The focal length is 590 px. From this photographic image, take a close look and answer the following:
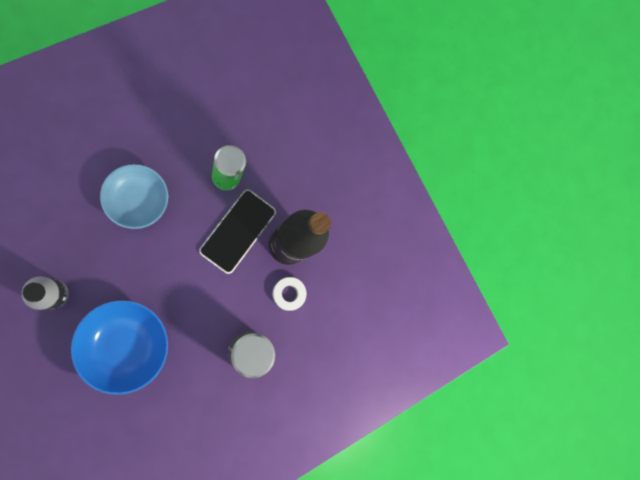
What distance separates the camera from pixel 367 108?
1207mm

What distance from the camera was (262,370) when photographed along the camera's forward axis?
3.262 ft

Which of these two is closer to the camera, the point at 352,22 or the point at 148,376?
the point at 148,376

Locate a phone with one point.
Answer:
(238, 231)

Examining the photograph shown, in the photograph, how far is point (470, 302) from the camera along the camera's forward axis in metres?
1.205

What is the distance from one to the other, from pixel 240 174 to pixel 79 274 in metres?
0.342

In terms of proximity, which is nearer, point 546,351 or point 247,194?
point 247,194

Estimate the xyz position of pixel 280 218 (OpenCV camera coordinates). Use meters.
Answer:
(-0.077, -0.041, 1.143)

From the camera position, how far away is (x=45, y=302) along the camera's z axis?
940 mm

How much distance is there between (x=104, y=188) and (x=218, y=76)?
1.011ft

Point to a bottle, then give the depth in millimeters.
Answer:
(299, 237), 917 millimeters

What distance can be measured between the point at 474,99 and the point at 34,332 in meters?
1.739

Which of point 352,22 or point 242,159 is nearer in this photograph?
point 242,159

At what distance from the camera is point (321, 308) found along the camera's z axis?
3.738 feet

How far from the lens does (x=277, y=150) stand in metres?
1.157

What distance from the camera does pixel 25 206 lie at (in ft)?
3.442

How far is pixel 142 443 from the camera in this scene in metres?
1.044

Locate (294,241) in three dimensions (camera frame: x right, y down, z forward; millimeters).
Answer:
(-41, 2, 932)

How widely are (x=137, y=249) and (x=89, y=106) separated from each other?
0.280 metres

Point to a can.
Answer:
(228,167)
